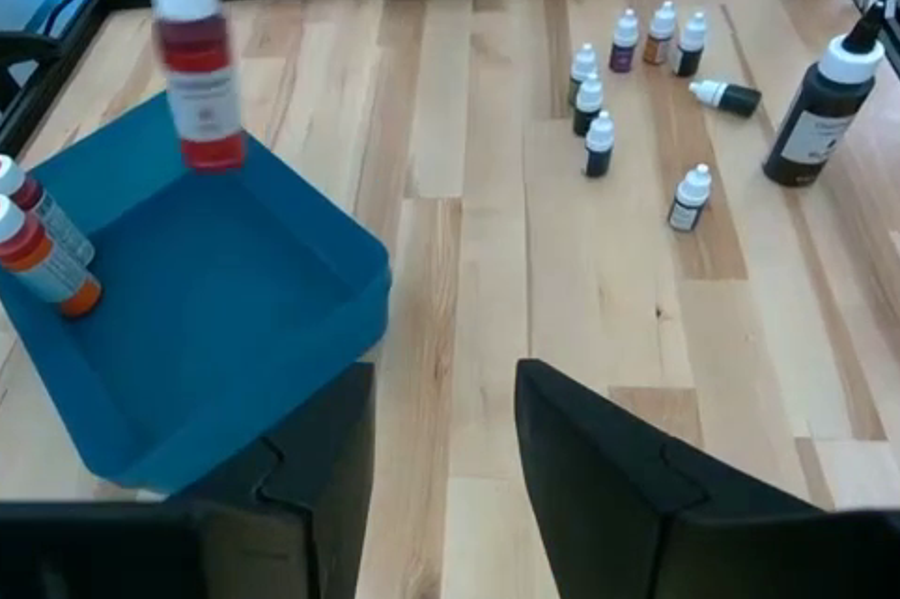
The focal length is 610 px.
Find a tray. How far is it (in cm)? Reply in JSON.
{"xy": [243, 271], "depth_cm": 42.5}
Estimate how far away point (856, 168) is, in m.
0.403
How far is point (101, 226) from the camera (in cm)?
47.0
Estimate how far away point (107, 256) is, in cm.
45.2
